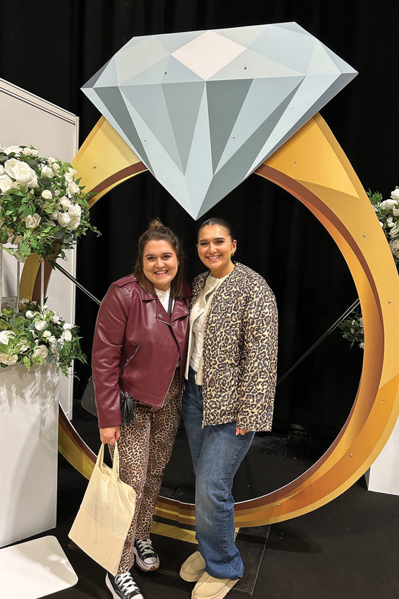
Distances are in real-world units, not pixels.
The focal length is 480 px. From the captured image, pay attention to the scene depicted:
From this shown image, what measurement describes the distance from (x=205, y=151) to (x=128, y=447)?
1.18 metres

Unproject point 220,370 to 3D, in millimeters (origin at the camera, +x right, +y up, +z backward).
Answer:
(74, -247, -1669)

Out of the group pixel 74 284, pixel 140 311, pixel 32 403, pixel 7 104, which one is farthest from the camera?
pixel 74 284

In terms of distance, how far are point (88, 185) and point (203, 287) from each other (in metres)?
0.73

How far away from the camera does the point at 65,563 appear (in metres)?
2.00

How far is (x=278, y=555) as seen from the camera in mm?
2133

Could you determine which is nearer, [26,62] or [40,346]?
[40,346]

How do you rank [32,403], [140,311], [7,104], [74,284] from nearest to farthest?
[140,311]
[32,403]
[7,104]
[74,284]

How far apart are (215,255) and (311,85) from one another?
72 centimetres

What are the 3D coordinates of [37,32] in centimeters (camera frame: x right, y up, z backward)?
(-113, 187, -336)

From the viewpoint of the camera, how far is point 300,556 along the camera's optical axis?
7.00 feet

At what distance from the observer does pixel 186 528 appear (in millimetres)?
2250

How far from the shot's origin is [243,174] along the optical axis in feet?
6.10

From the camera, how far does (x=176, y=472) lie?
265cm

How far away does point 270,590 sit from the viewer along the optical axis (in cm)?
190

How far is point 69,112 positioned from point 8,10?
910 mm

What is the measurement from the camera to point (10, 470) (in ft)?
6.83

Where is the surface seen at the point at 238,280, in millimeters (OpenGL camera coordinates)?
(137, 67, -1689)

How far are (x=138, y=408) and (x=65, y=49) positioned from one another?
274cm

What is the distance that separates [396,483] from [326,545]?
0.71m

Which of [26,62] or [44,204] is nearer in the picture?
[44,204]

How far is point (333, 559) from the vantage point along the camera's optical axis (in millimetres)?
2120

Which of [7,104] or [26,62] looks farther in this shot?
[26,62]
